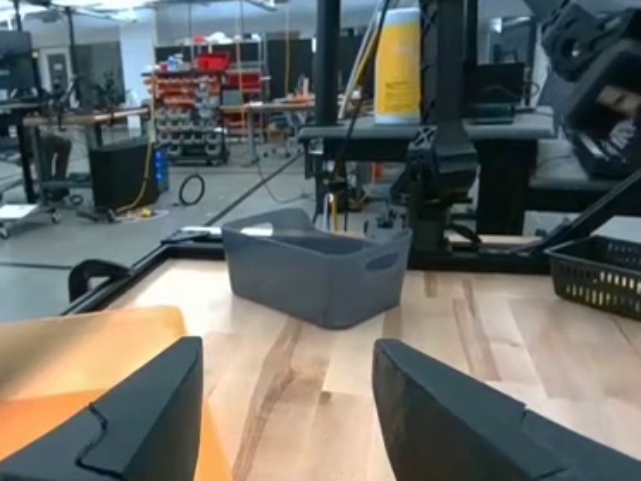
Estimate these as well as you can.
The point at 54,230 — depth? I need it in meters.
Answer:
3.455 m.
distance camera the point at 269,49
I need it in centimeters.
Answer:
454.9 cm.
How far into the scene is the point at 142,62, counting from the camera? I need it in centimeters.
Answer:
455.0 cm.
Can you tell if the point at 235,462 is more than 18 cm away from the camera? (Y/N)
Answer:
Y.
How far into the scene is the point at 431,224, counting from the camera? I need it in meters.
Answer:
0.774 m.
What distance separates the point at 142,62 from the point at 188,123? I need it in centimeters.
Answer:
66.1 cm.
